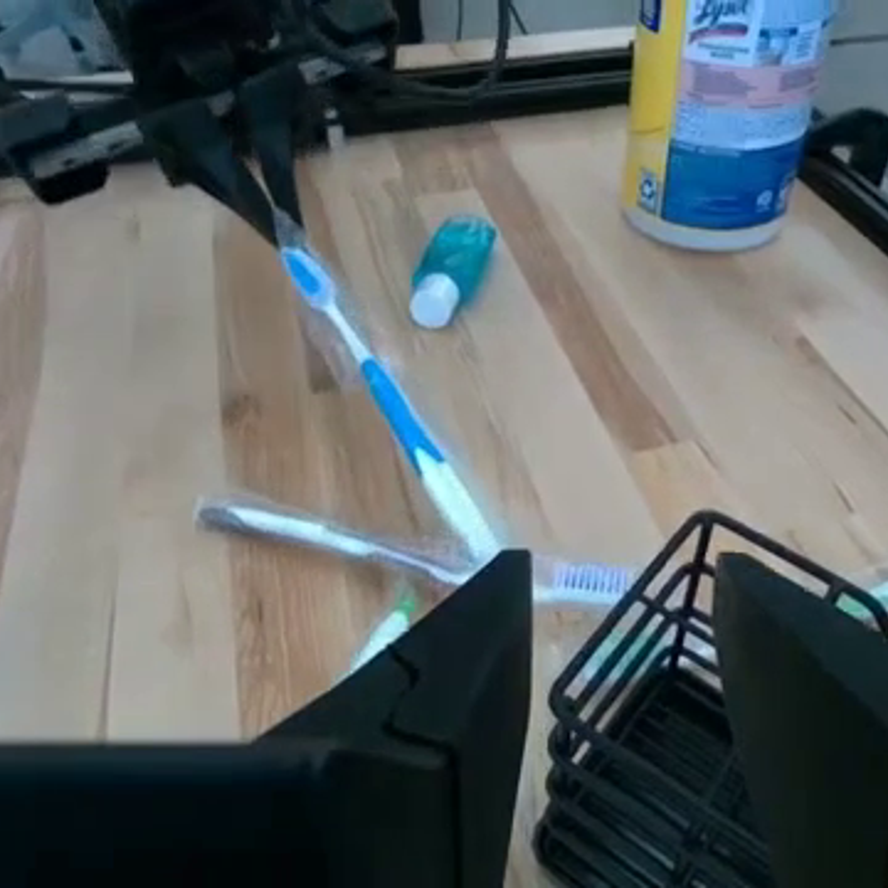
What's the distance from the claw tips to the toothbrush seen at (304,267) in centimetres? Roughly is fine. Approximately 30 centimetres
